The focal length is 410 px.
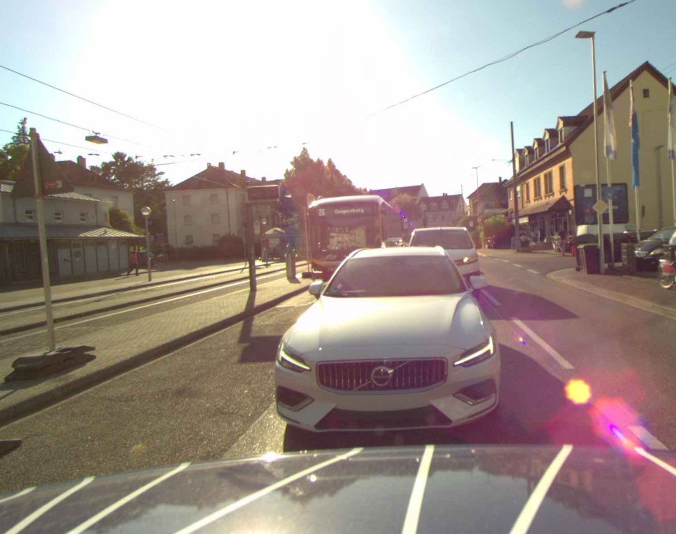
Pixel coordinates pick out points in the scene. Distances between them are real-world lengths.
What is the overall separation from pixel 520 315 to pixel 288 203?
50.0 meters

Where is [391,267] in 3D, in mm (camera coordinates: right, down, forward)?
(673, 9, 4744)

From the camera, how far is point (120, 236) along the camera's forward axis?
34561mm

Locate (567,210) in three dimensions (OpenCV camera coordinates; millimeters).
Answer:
(16728, -4032, 26514)

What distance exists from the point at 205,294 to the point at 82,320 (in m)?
4.97

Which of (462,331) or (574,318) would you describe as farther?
(574,318)

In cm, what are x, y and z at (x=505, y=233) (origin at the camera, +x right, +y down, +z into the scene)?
(1764, -342, 3968)

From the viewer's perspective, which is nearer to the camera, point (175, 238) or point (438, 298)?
point (438, 298)

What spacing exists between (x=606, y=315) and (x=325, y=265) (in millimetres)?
9129

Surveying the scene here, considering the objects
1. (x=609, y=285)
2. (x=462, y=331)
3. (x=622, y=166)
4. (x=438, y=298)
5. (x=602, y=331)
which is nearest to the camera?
(x=462, y=331)

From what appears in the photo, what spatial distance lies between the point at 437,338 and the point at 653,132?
31315 millimetres

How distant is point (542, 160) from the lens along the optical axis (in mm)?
30753

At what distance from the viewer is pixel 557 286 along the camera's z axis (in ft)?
38.4

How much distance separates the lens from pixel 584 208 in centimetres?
2527

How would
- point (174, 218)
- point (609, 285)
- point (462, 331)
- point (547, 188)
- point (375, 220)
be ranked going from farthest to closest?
point (174, 218) > point (547, 188) > point (375, 220) > point (609, 285) > point (462, 331)

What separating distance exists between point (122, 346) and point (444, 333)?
633 cm

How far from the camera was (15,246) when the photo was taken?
29714 millimetres

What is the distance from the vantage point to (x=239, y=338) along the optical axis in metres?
8.18

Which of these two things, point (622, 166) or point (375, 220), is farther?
point (622, 166)

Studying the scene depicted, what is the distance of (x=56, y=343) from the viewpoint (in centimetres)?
942

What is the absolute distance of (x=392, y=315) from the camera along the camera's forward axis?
383 cm

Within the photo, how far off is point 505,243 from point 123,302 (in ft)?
105

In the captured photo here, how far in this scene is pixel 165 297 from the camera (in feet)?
51.1
